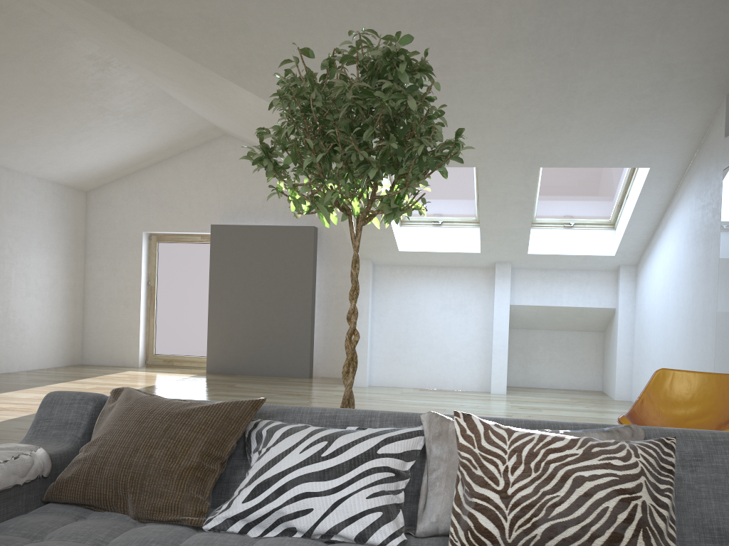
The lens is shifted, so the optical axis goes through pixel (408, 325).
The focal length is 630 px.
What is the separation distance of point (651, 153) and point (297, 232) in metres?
5.20

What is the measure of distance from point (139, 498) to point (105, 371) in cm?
839

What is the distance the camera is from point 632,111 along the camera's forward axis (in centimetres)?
535

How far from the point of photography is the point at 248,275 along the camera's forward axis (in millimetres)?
9418

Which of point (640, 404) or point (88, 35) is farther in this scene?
point (88, 35)

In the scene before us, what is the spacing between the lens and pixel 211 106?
746cm

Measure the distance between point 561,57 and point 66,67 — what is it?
5.26 meters

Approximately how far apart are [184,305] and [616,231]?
6642 millimetres

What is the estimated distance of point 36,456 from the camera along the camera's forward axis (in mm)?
1800

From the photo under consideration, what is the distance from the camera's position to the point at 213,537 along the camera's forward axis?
62.4 inches

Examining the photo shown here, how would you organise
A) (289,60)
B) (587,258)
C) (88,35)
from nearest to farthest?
(289,60) < (88,35) < (587,258)

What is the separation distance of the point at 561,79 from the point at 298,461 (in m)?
4.39

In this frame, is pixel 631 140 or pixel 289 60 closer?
pixel 289 60

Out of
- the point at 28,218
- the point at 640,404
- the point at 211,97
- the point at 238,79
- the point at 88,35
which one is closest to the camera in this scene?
the point at 640,404

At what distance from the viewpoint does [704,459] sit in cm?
177

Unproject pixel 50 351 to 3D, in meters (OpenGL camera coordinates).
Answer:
(-5.34, -0.39, -9.43)

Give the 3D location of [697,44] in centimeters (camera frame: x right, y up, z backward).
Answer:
(212, 206, -463)

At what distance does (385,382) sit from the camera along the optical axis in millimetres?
8601

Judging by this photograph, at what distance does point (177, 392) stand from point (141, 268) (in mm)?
3601

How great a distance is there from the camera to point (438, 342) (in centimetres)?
849

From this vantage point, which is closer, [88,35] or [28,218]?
[88,35]

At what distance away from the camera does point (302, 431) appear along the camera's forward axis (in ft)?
5.87

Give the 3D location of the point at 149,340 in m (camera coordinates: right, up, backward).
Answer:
(-4.18, -0.25, -10.20)
